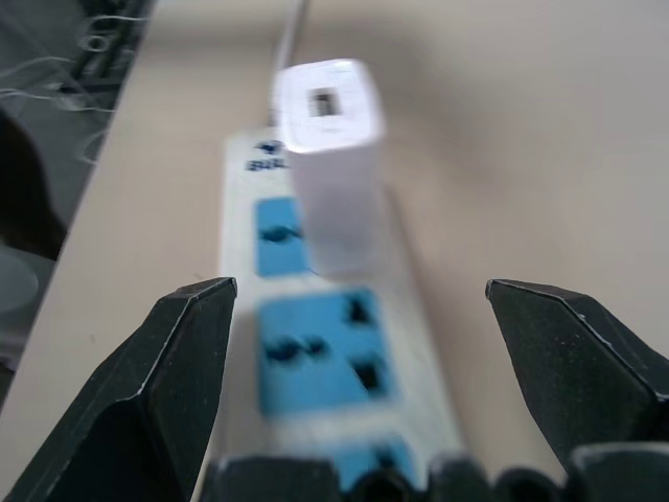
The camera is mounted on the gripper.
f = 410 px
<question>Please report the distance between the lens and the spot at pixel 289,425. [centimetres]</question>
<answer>Close to 9.9 centimetres.</answer>
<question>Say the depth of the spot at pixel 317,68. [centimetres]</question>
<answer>11.5 centimetres from the camera.</answer>
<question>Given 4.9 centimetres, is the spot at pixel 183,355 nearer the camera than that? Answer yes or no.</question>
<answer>No</answer>
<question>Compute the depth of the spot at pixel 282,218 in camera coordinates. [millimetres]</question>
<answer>Looks like 135 millimetres.</answer>
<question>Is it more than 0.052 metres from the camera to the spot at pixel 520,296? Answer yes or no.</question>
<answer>Yes</answer>
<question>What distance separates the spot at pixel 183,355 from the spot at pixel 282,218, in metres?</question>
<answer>roughly 0.073 metres</answer>
